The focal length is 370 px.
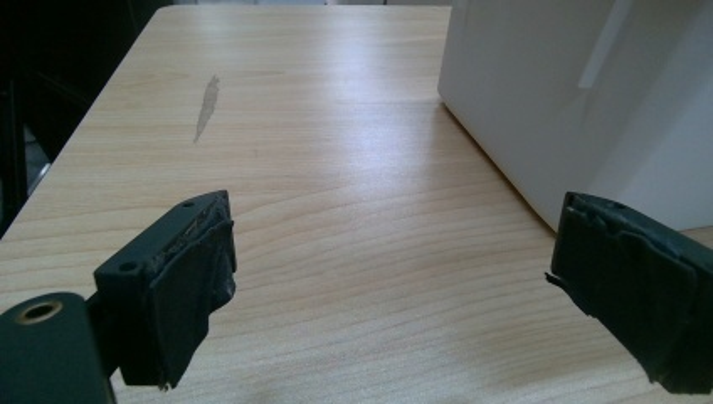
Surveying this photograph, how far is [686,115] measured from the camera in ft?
0.392

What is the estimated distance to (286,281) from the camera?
0.484 feet

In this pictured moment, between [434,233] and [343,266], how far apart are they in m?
0.048

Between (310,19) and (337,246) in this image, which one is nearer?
(337,246)

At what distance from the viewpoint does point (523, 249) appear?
0.169m

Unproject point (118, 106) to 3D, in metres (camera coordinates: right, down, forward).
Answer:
(-0.158, -0.063, 0.241)

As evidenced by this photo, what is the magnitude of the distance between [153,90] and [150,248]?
240 millimetres

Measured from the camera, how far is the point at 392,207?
185mm

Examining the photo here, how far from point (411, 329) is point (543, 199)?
9.6 centimetres

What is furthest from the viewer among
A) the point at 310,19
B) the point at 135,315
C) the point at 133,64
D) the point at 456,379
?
the point at 310,19

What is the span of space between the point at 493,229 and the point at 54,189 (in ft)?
0.711

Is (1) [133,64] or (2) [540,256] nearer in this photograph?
(2) [540,256]

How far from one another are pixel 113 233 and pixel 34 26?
114.5 cm

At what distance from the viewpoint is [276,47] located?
0.335 metres

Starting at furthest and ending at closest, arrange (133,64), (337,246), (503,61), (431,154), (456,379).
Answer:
1. (133,64)
2. (431,154)
3. (503,61)
4. (337,246)
5. (456,379)

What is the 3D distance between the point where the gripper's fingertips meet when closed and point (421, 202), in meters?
0.079

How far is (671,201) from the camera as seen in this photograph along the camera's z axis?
0.512ft

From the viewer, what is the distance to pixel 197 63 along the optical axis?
11.79 inches

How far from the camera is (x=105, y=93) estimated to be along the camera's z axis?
0.828ft

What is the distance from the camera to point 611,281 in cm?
7.8

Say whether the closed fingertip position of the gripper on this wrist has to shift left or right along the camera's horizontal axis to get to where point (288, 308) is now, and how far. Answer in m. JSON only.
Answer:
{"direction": "left", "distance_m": 0.036}

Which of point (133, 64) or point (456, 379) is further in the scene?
point (133, 64)

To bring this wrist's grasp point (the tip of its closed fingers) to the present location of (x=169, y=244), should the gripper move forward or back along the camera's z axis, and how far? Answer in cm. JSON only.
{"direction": "back", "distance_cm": 4.6}

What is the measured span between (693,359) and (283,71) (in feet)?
0.967

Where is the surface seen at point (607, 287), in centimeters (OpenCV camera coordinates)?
(5.5, 1.8, 7.9)

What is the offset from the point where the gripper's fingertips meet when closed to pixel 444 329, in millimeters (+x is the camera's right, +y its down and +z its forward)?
(23, 40, 23)

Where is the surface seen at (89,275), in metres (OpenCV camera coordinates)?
(-0.106, 0.029, 0.144)
